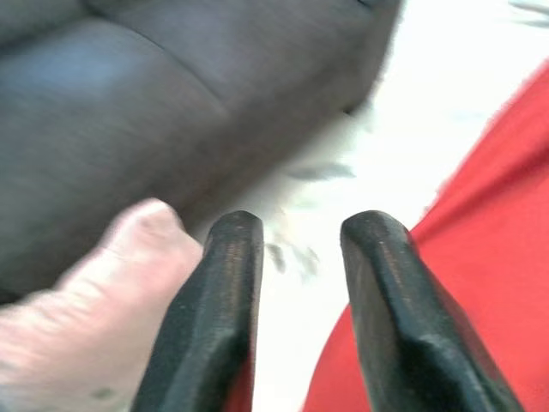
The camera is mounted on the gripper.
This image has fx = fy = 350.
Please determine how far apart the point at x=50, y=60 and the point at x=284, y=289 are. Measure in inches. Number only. 29.5
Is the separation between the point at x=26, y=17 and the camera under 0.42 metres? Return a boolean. false
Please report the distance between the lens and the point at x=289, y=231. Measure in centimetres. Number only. 91.3
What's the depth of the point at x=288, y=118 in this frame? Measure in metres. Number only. 0.881
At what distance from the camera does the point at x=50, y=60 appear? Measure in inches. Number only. 31.1
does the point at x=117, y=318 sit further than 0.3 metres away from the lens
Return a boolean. true
